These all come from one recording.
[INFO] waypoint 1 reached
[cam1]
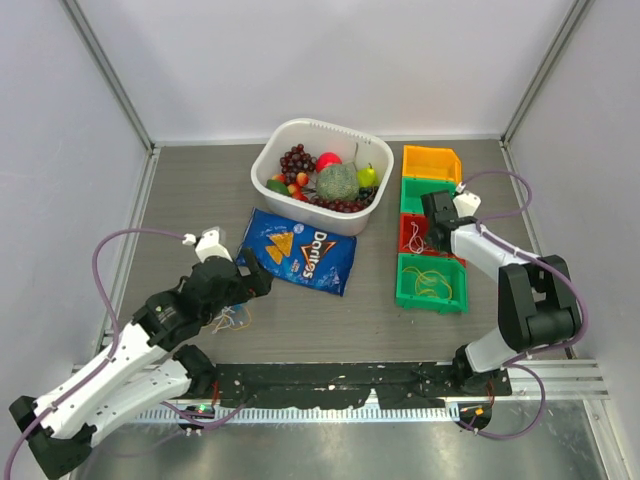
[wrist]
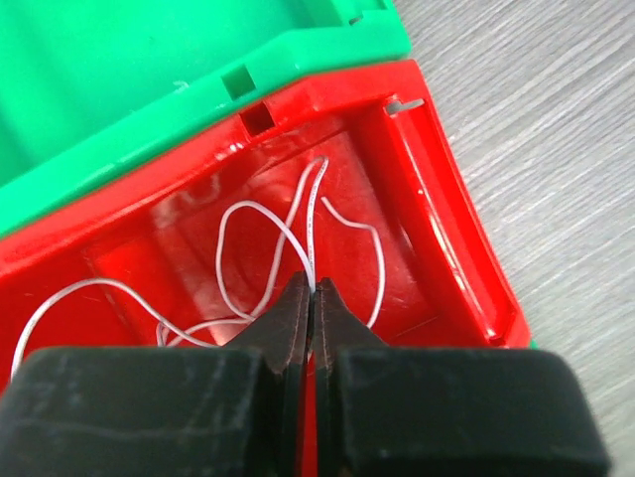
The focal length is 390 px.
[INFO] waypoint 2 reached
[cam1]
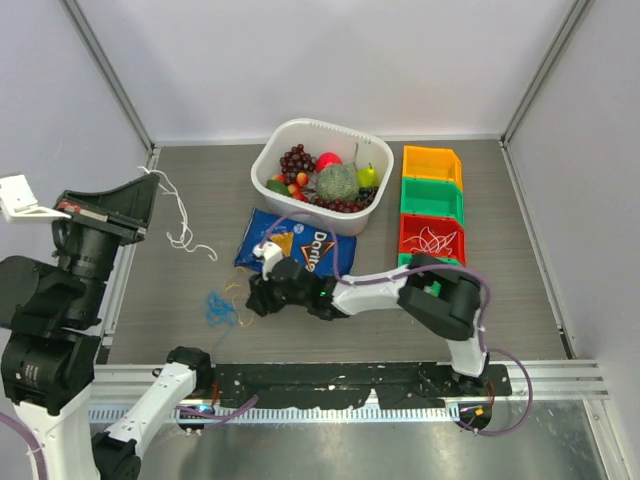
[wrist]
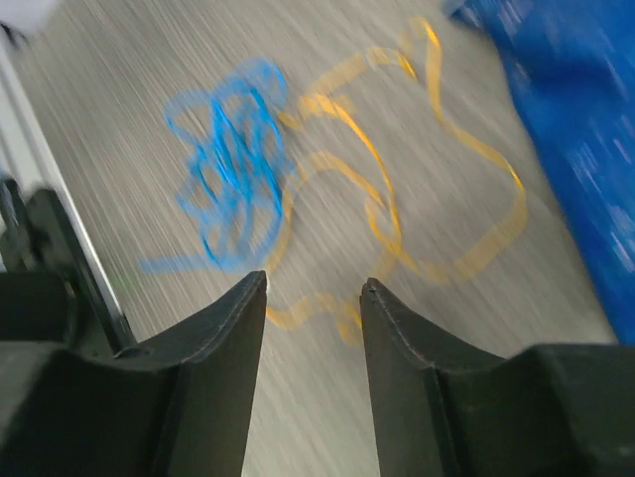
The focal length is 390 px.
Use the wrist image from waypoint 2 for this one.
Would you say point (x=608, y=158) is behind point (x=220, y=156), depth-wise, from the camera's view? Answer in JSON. {"estimate": false}
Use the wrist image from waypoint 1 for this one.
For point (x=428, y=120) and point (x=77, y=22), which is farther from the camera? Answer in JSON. {"estimate": "point (x=77, y=22)"}
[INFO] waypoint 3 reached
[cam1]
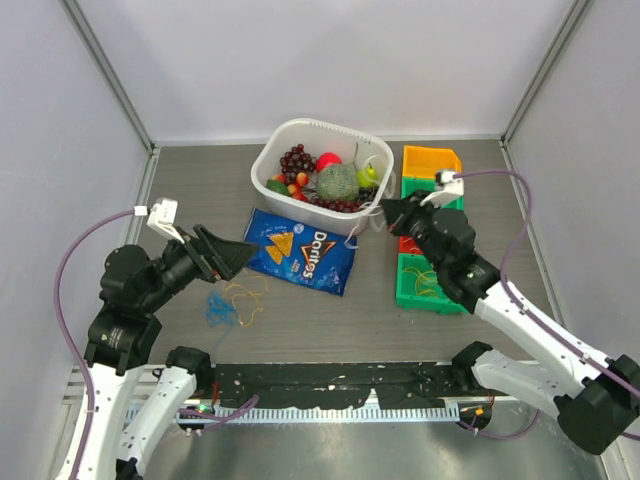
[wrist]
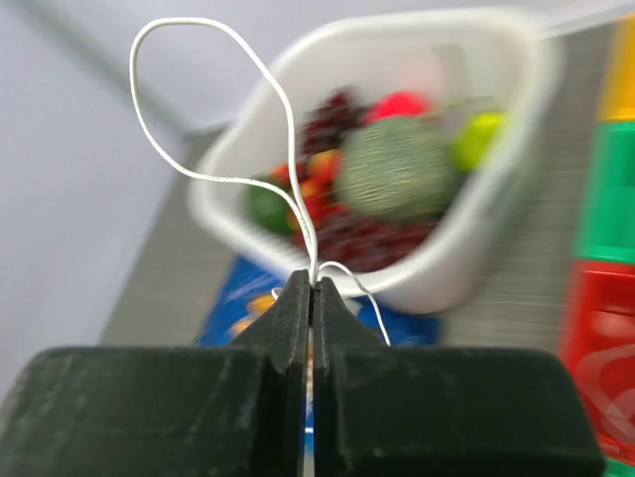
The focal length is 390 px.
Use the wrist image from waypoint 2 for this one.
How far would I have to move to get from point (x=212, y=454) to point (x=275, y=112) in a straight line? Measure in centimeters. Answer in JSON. {"estimate_cm": 18.0}
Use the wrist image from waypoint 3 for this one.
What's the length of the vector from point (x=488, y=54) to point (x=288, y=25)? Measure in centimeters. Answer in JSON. {"estimate_cm": 35.9}
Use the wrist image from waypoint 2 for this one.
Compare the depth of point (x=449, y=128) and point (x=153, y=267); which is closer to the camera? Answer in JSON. {"estimate": "point (x=449, y=128)"}
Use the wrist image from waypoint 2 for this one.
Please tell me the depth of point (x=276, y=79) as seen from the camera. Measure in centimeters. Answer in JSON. {"estimate_cm": 22.1}
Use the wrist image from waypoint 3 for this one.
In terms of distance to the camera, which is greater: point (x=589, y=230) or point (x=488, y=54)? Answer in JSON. {"estimate": "point (x=488, y=54)"}
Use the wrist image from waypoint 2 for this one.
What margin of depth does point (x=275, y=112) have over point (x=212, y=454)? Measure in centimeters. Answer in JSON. {"estimate_cm": 13.8}
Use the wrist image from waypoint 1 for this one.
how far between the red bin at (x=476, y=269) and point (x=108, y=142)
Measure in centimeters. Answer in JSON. {"estimate_cm": 12.7}
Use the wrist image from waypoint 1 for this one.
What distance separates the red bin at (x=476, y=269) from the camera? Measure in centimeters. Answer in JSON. {"estimate_cm": 14.5}
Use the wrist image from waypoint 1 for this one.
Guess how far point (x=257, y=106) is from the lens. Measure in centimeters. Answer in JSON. {"estimate_cm": 9.7}
